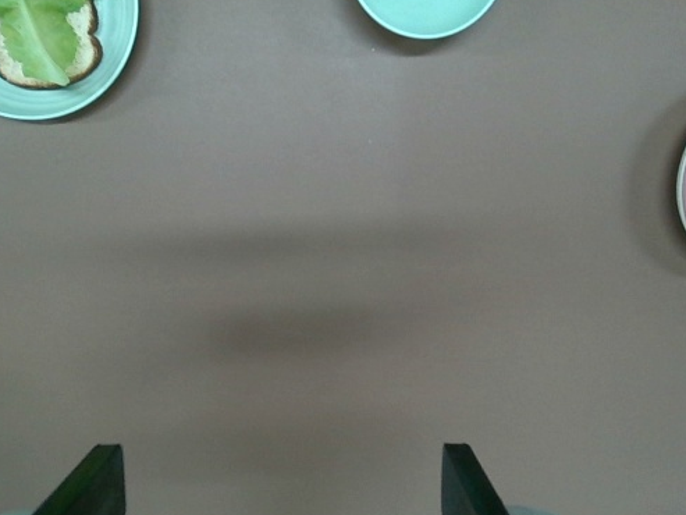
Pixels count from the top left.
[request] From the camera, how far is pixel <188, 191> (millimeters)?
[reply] 506
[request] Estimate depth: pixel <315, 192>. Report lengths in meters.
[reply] 0.516
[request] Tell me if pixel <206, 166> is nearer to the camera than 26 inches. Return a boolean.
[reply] true
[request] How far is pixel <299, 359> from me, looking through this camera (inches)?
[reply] 21.8
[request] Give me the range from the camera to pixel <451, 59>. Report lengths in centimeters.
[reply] 49.9
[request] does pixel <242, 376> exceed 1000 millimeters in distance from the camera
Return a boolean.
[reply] false
